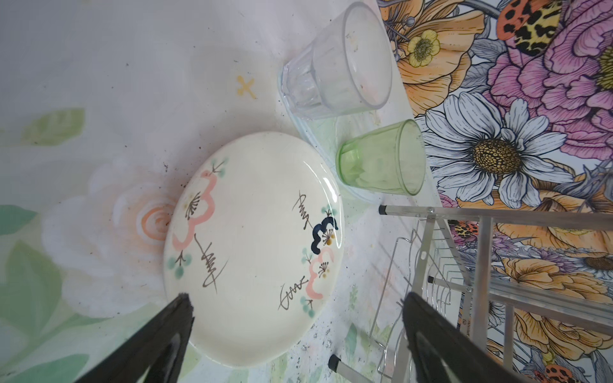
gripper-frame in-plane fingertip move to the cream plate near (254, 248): 4 cm left, 6 cm down
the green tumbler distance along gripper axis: 16 cm
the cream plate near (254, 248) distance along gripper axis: 10 cm
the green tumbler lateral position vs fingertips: 9 cm right
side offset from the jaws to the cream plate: 4 cm left
